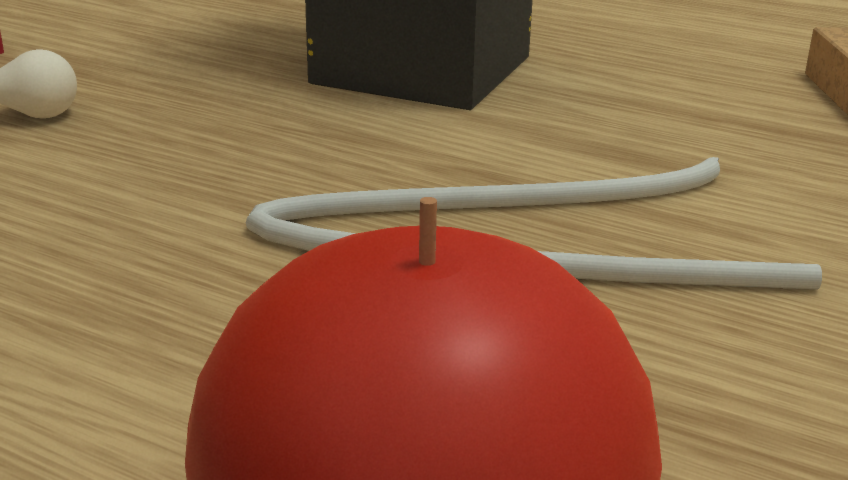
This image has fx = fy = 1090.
Calculate the distance from the point at (235, 190) to the point at (50, 370). Report lengths in millimetres. Use a full sentence. The point at (235, 190) and the point at (50, 370) are 105mm apart.
The point at (235, 190) is how far from the camera (millimetres)? Use a full sentence. The distance from the camera to the point at (235, 190) is 349mm.
please estimate depth for the point at (345, 240)
Report lengths in millimetres. Use a full sentence. In this image, the depth of the point at (345, 240) is roughly 176mm.
If I'm looking through this camera, how far away is the point at (653, 25) (millimetres)? Use a full sentence. The camera is separated from the point at (653, 25) by 518mm.
Report the depth value at the point at (50, 370). Report lengths in millimetres. Use a full sentence. The distance from the camera to the point at (50, 370) comes out to 259mm.
What's the camera's distance to the point at (218, 177) (millimetres)? Use a full sentence. From where the picture was taken, the point at (218, 177) is about 358mm away.
Can you tell how far the point at (749, 433) is from the camera (millimetres)? Use a full sentence. From the lens, the point at (749, 433) is about 242mm away.
